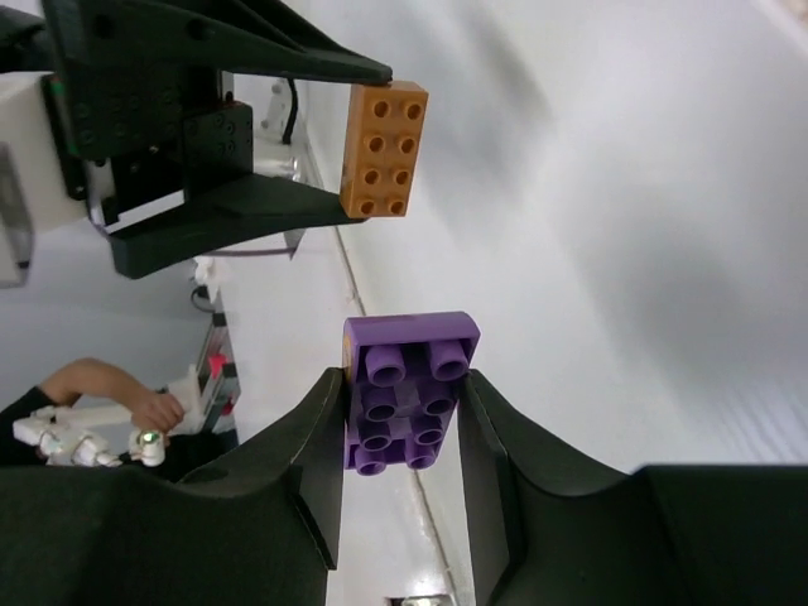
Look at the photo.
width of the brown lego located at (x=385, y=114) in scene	34 mm.
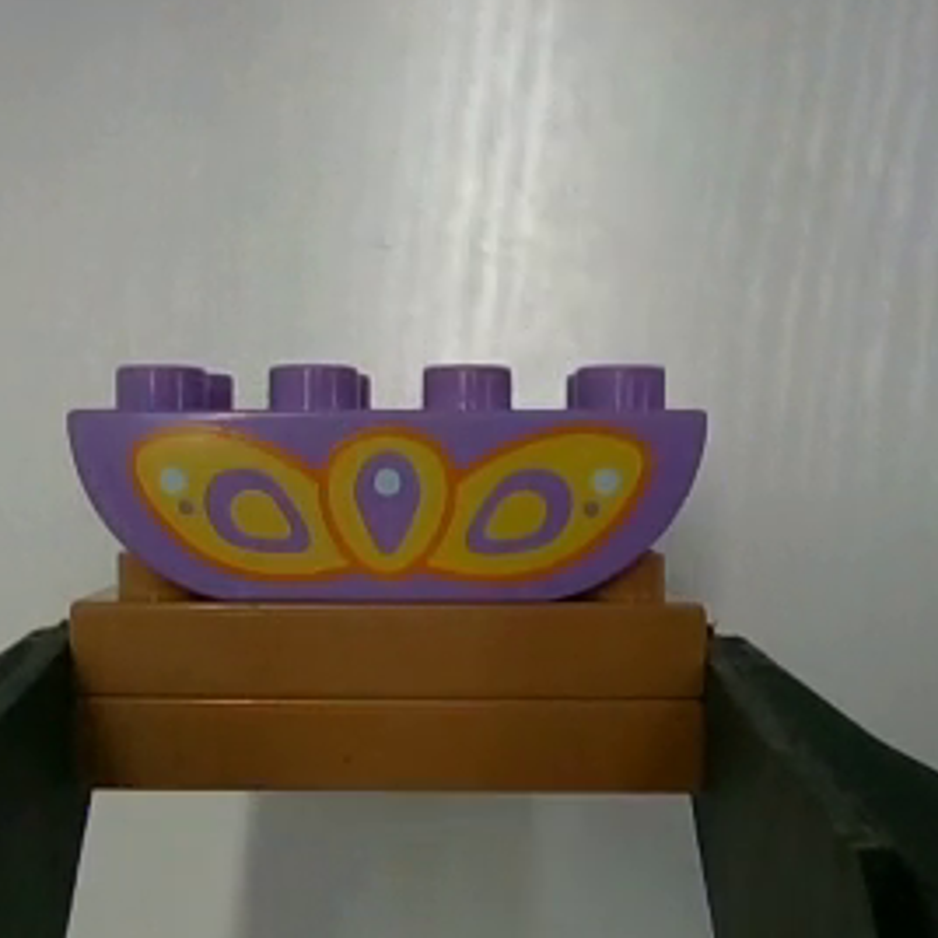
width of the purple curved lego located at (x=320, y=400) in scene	19 mm.
